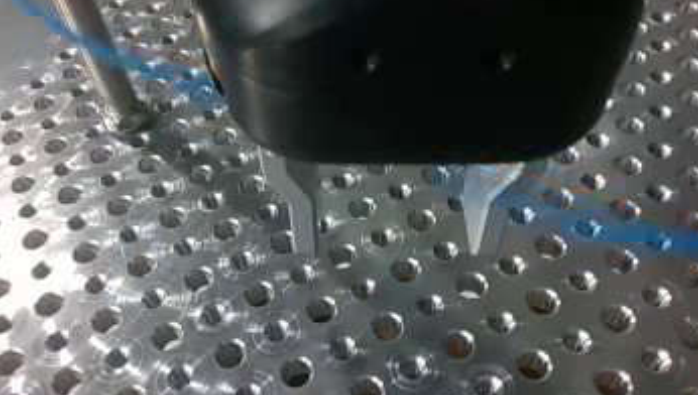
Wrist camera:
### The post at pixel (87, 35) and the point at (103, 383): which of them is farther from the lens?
the post at pixel (87, 35)

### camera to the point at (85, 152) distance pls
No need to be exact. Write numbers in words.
nine inches

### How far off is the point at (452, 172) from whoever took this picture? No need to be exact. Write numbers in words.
eight inches

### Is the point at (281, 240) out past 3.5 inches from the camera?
yes

